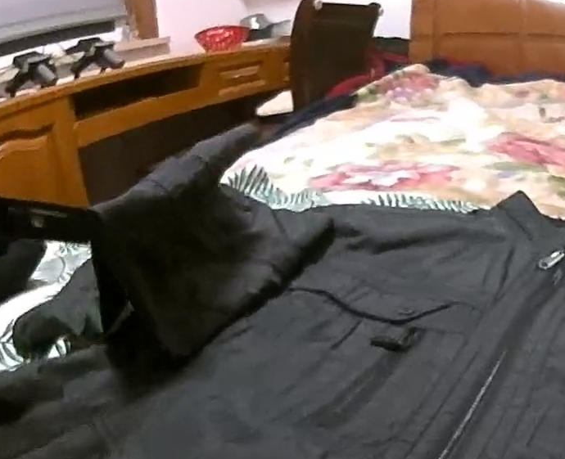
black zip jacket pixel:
497,418
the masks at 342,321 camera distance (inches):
Can't see any masks
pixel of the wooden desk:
88,115
